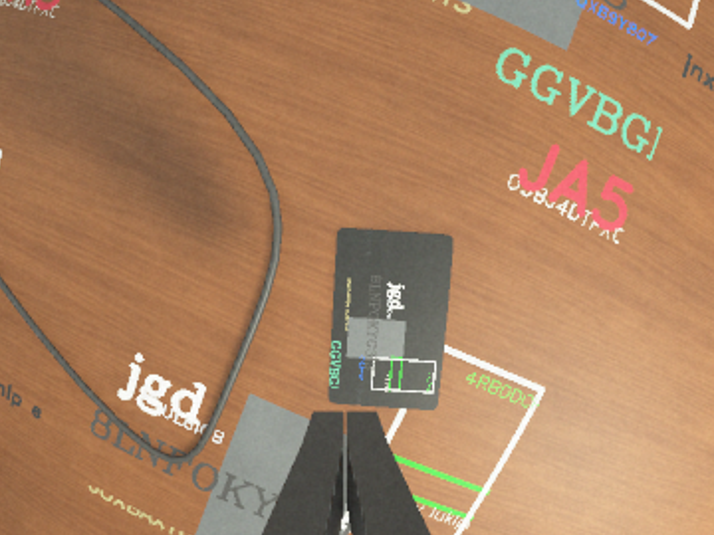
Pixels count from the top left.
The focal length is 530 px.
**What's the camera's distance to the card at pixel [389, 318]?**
24.8 cm

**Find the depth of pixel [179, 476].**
26.6 cm

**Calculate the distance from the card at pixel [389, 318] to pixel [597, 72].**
15.8 cm

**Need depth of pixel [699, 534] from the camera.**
25.4 cm

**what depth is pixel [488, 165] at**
23.7 cm

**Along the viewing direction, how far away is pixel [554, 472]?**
25.4 cm

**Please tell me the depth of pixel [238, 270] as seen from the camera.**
25.0 cm

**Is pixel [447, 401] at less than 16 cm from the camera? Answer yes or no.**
no

